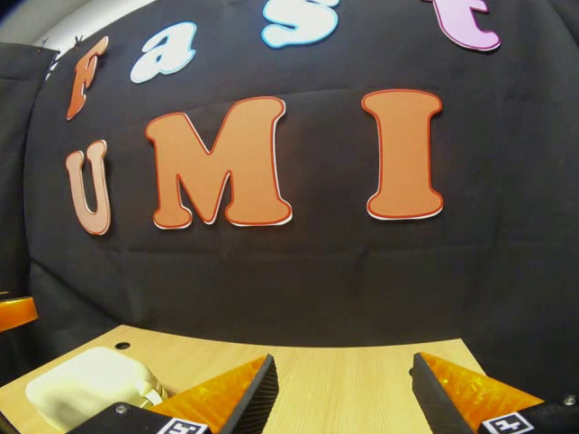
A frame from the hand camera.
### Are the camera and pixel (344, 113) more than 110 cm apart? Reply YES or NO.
NO

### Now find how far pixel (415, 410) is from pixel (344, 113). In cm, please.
Straight-line distance, pixel (344, 113) to pixel (415, 410): 68.2 cm.

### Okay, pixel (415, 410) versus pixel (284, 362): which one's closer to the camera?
Of pixel (415, 410) and pixel (284, 362), the camera is closer to pixel (415, 410).

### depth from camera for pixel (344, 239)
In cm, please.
The image puts pixel (344, 239) at a depth of 62.4 cm.

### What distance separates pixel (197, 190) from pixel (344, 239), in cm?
Measured in 3D, the distance from pixel (197, 190) to pixel (344, 239) is 36.4 cm.

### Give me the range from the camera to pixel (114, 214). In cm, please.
Along the camera's viewing axis, pixel (114, 214) is 74.5 cm out.

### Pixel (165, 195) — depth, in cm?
The z-distance from the camera to pixel (165, 195) is 68.7 cm.

